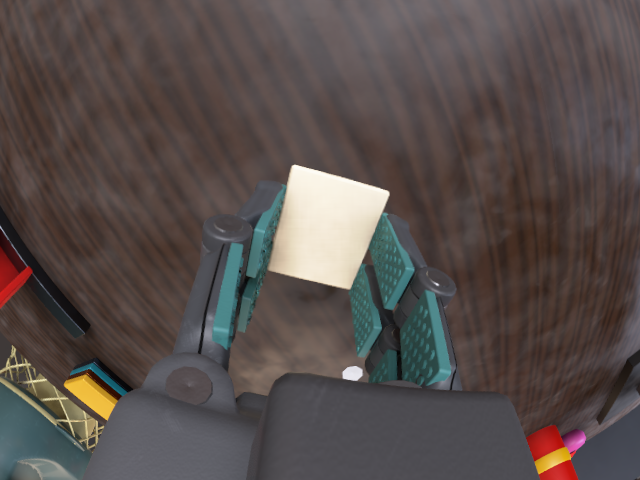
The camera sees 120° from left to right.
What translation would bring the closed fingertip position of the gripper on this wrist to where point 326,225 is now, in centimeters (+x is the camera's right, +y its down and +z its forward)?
(0.3, -1.7, 0.7)

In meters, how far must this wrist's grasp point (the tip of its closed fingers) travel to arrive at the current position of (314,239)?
0.02

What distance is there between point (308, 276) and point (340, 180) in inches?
2.12

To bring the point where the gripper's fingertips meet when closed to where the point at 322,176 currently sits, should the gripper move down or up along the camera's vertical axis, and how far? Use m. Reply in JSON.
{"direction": "up", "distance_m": 0.038}

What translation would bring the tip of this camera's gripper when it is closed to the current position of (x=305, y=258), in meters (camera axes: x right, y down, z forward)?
(-0.007, -0.001, 0.016)

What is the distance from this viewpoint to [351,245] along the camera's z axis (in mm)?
148

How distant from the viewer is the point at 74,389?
0.28 meters

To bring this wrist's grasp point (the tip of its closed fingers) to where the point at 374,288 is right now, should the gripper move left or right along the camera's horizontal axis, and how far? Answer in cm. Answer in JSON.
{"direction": "right", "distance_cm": 2.5}

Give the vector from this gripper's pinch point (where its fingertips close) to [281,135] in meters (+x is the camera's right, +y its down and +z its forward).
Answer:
(-0.023, -0.073, 0.039)

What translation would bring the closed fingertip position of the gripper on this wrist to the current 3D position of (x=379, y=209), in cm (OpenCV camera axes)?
(2.8, -2.4, 0.3)

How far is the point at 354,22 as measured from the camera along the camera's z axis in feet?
0.46

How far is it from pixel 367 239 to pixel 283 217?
0.04 meters

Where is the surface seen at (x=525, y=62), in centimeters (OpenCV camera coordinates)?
(13.4, -11.6, 14.3)

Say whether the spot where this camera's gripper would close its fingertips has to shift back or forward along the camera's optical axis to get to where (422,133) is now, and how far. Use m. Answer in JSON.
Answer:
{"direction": "forward", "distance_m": 0.037}

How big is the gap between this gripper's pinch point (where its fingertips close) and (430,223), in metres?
0.10

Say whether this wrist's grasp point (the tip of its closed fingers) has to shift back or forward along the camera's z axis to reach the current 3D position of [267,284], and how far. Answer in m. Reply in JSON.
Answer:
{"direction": "forward", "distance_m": 0.094}

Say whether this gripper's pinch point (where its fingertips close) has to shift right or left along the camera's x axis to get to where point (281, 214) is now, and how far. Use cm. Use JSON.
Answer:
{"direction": "left", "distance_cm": 1.8}

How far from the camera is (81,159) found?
0.584 ft

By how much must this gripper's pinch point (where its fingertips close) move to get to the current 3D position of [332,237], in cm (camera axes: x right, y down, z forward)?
(0.6, -1.2, 1.0)
